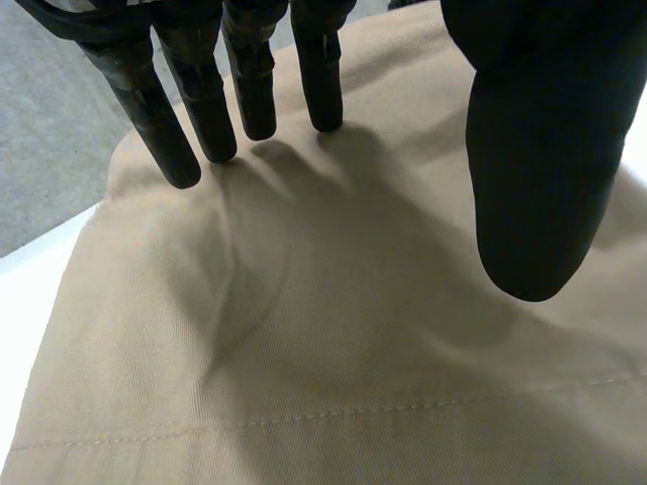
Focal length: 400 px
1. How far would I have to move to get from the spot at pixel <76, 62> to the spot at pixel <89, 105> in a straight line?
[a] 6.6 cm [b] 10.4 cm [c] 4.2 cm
a
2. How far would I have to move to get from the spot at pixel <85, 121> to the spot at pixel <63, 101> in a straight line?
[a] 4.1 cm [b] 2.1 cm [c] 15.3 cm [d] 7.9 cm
a
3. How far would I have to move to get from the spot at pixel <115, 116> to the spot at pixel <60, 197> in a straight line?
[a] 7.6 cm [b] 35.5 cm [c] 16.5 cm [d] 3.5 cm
c
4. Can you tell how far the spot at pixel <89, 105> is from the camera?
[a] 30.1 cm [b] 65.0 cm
b
